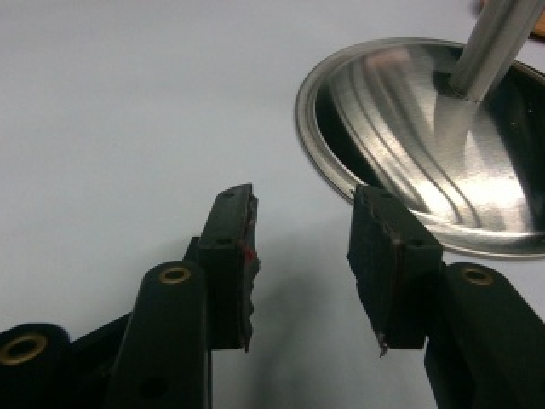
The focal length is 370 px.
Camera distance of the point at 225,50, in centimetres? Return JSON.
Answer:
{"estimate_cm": 21.2}
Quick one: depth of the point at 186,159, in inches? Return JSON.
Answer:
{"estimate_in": 6.2}
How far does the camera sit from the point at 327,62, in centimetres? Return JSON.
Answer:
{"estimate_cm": 20.2}
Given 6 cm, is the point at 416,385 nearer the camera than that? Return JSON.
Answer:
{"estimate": false}
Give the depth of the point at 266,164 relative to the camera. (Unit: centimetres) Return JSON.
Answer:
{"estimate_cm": 15.8}
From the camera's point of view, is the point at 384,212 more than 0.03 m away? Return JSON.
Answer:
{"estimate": true}
